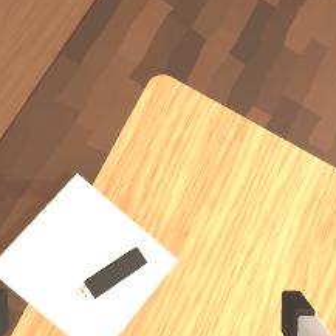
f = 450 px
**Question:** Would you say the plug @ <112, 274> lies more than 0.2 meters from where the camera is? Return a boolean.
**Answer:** True

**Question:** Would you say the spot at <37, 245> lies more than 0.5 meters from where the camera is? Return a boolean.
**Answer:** False

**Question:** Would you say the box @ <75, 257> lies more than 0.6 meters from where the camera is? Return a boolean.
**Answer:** False

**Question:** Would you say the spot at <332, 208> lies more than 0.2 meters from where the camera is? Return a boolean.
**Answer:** True

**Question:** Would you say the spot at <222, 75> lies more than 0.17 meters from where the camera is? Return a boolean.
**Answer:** True

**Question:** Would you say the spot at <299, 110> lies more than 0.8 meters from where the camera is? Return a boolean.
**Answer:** False

